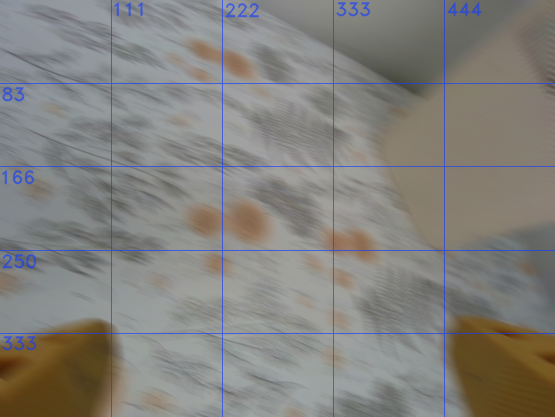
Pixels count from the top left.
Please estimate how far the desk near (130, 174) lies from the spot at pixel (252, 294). Best guess: 14 cm.
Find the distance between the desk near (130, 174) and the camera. That's 27 cm.
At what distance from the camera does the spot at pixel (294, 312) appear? The depth is 30 cm.
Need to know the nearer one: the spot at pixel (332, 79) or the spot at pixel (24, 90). The spot at pixel (24, 90), it seems.
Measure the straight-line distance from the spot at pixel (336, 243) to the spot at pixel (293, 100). My estimate is 19 cm.
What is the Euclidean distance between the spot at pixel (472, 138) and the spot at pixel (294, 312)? Around 27 cm.
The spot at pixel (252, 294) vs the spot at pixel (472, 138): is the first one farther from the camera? No.
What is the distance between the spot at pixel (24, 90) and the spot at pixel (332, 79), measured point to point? Around 38 cm, point to point.
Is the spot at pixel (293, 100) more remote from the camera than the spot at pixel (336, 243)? Yes.
